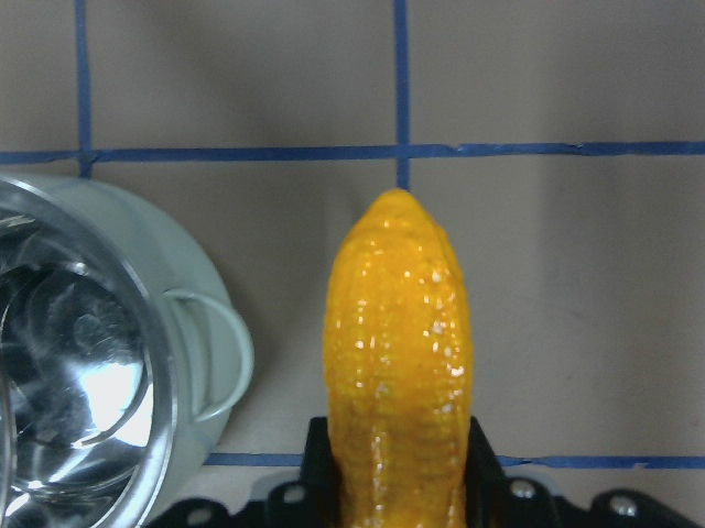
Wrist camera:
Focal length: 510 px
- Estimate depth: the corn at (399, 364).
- Estimated at 5 in.
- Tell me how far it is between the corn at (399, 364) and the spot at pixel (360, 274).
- They're about 1 in apart.
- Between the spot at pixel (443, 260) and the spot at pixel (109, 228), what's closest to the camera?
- The spot at pixel (443, 260), I think.
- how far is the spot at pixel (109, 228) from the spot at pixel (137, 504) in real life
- It's about 6 in.
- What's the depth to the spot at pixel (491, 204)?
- I'd estimate 15 in.
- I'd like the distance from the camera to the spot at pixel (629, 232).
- It's about 15 in away.
